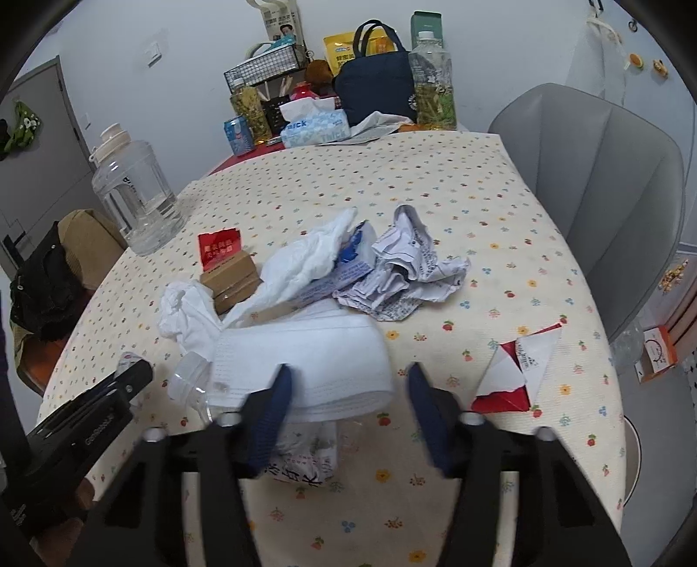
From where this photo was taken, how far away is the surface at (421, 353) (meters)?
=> 0.158 meters
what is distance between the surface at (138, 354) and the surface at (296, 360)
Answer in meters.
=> 0.203 meters
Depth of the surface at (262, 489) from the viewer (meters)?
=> 0.117 meters
